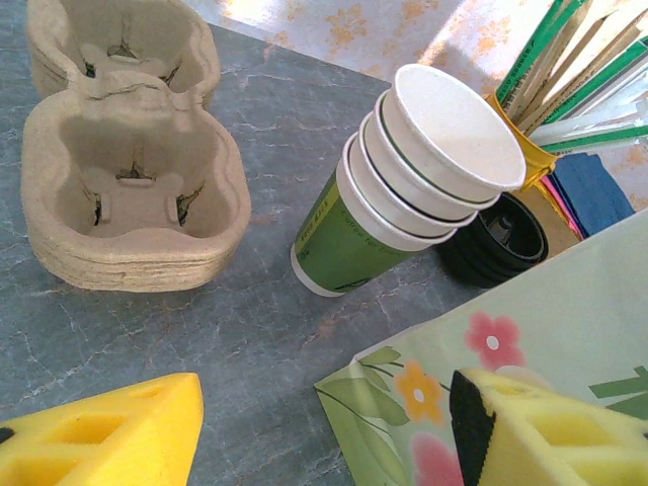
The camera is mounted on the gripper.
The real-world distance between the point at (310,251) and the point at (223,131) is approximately 10.2 cm.
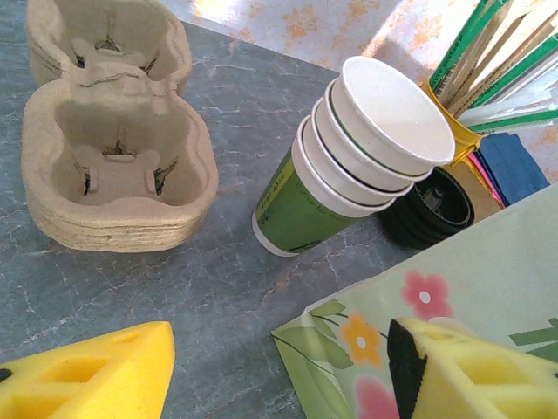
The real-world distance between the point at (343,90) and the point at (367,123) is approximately 2.7 cm.
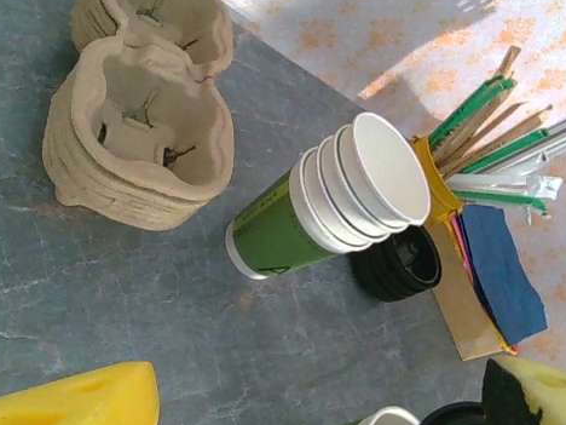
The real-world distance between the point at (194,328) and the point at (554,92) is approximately 71.2 cm.
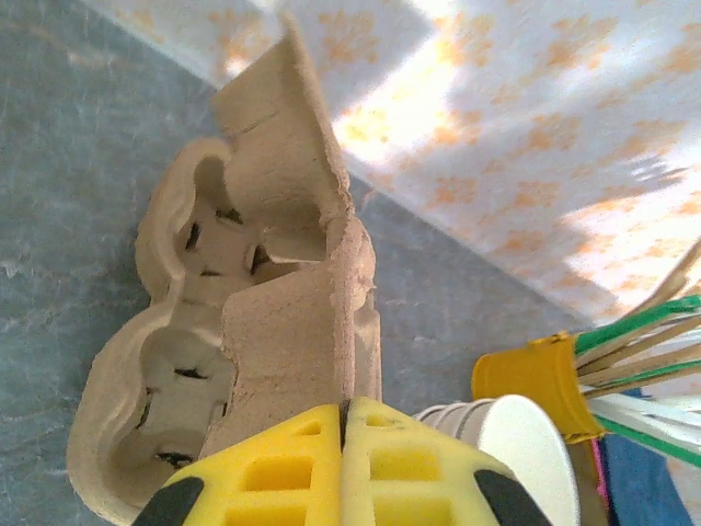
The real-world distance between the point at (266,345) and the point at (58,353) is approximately 19.2 cm.
